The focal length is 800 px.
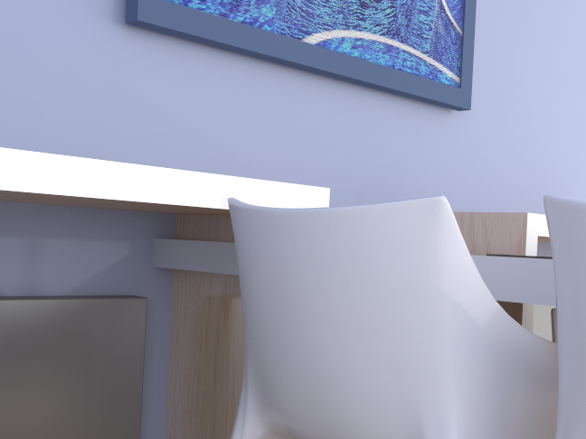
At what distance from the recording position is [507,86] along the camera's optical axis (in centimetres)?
290

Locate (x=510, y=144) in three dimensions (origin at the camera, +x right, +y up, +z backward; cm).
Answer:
(80, 27, -292)

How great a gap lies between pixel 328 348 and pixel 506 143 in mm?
2011

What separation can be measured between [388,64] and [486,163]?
0.67m

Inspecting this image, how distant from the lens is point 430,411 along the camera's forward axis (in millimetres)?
1022

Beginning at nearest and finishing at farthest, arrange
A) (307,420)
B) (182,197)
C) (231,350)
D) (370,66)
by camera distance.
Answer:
(307,420)
(182,197)
(231,350)
(370,66)

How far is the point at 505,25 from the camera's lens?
2.88 meters

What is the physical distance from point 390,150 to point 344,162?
0.21 metres

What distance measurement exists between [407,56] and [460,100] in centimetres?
29

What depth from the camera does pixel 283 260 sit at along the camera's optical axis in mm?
1129

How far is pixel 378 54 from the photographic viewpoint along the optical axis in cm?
233

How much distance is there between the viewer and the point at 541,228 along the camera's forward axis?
7.25 feet

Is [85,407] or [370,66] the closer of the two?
[85,407]

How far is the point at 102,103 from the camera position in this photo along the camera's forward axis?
1.82 m

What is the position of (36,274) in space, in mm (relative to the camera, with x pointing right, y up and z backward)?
(-537, -116, -1717)

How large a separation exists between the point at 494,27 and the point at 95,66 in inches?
62.3

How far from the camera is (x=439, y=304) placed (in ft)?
3.31

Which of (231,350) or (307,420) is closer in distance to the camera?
(307,420)

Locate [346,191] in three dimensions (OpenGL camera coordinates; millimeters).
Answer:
(158, 80, -2345)

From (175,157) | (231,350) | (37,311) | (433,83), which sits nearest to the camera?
(37,311)

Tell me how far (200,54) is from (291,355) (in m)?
1.06

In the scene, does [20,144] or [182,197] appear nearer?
[182,197]

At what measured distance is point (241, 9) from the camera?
78.3 inches
